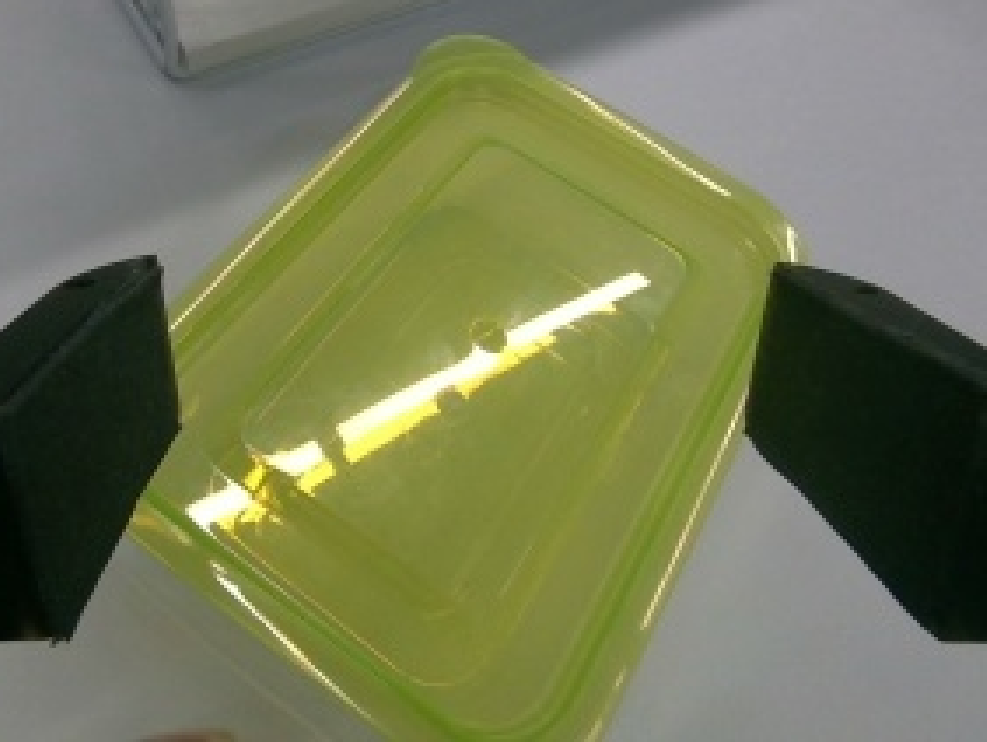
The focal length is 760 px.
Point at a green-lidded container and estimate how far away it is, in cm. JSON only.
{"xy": [467, 334], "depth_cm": 21.4}
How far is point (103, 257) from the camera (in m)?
0.211
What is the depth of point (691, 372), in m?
0.218
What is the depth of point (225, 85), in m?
0.247
